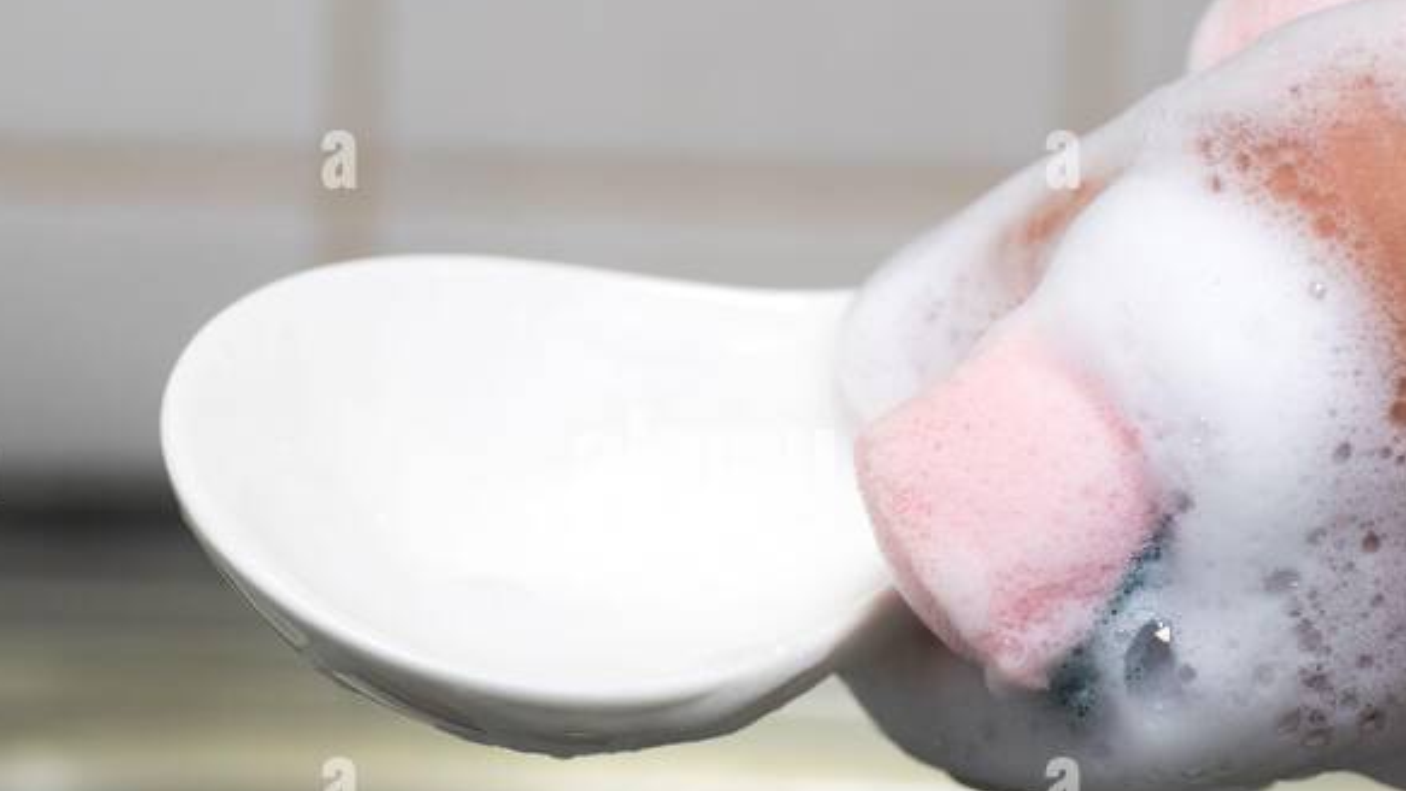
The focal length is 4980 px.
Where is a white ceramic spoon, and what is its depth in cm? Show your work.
Position in the image: (536, 490)
Opposite edges: (160, 423), (874, 553)
Size in pixels = sqrt((874 - 160)**2 + (553 - 423)**2) = 726 px
True size ~ 6.7 cm
Depth = focal length * true size / size in pixels = 4980 * 6.7 / 726 = 46.0 cm
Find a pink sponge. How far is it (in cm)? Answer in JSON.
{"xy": [1047, 437], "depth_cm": 43.3}
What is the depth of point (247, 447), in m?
0.451
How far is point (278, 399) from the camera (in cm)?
46.0
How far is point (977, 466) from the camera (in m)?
0.432
